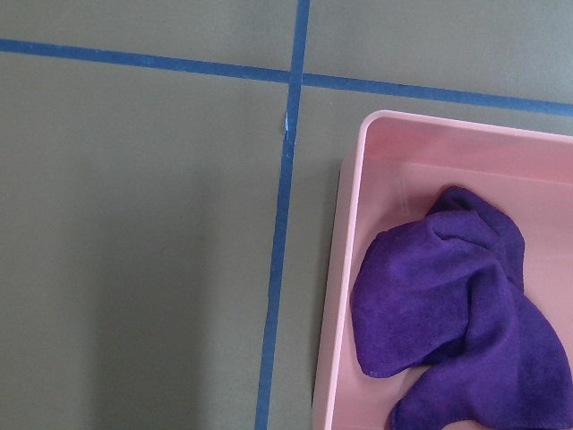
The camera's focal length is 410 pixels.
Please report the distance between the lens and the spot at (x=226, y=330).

33.5 centimetres.

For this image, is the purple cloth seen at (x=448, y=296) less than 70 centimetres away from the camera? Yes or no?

Yes.

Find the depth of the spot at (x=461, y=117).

34.9 centimetres.

